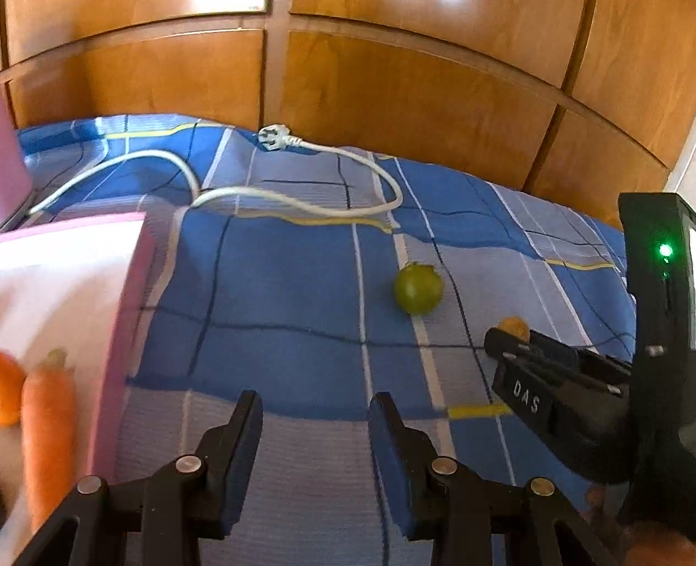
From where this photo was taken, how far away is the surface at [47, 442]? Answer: 0.084 m.
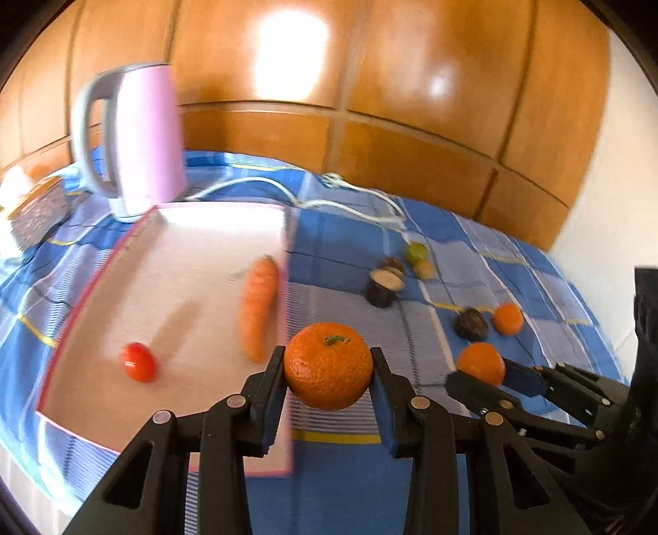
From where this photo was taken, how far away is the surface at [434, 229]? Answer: 0.414 m.
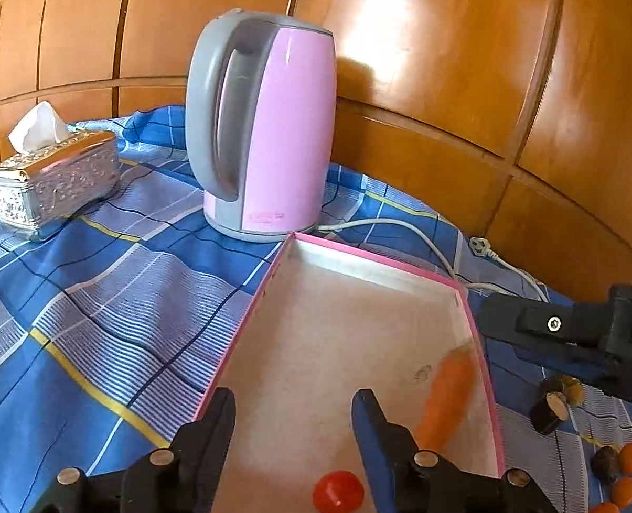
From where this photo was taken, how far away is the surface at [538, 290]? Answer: 0.418 m.
